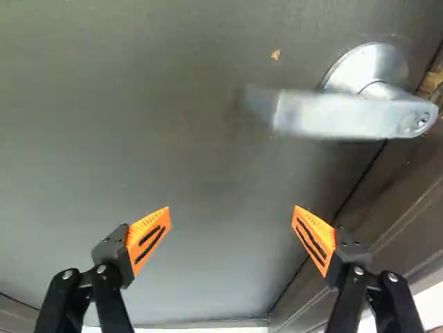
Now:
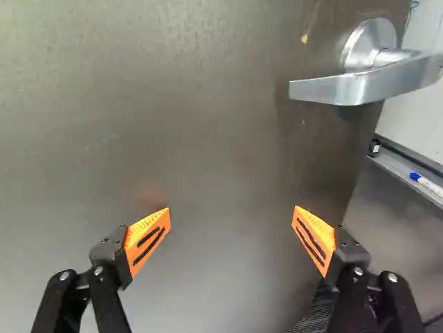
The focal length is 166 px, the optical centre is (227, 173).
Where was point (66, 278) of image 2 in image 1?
on the gripper
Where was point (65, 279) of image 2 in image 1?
on the gripper
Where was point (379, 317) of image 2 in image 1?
on the gripper
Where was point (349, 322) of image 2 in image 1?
on the gripper
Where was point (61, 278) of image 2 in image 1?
on the gripper
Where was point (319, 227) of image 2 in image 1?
on the gripper
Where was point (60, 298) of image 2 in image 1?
on the gripper
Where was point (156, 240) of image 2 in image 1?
on the gripper
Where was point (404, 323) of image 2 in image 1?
on the gripper
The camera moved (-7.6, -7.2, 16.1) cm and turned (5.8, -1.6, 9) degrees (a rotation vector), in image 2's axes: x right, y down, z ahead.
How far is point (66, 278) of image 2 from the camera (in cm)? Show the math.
Match in image 1: it moves with the camera, so can't triangulate
Estimated depth ≈ 9.8 cm
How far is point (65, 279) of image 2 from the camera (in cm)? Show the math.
Match in image 1: it moves with the camera, so can't triangulate
Estimated depth ≈ 9.7 cm
